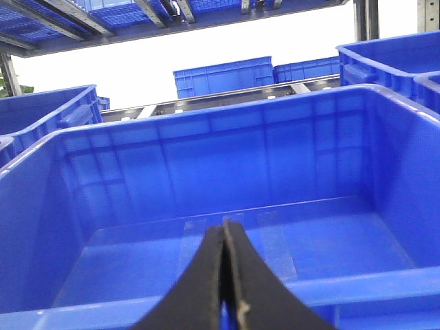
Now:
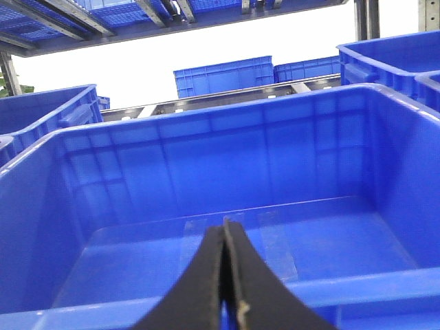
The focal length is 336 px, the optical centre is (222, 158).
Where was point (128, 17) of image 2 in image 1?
[128, 18]
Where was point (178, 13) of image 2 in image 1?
[178, 13]
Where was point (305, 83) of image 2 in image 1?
[305, 84]
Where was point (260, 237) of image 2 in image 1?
[259, 237]
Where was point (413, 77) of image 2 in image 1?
[412, 78]
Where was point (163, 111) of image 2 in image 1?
[163, 112]
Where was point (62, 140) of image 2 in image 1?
[62, 141]
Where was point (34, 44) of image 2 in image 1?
[34, 44]
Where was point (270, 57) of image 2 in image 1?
[270, 57]
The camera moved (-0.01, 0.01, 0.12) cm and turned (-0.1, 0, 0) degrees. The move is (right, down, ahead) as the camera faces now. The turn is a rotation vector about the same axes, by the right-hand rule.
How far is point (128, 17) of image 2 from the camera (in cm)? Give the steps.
Match in image 1: (128, 18)
Lens distortion: small
Corrected for the turn = (128, 18) rotated by (0.1, 0, 0) degrees = (128, 17)
Disparity in x = 128 − 128 = 0 px, too small to triangulate
Estimated depth ≈ 163.9 cm
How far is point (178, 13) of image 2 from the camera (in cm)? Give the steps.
Match in image 1: (178, 13)
Lens distortion: small
Corrected for the turn = (178, 13) rotated by (0.1, 0, 0) degrees = (178, 12)
Disparity in y = 12 − 13 = -1 px, too small to triangulate
Estimated depth ≈ 171.6 cm
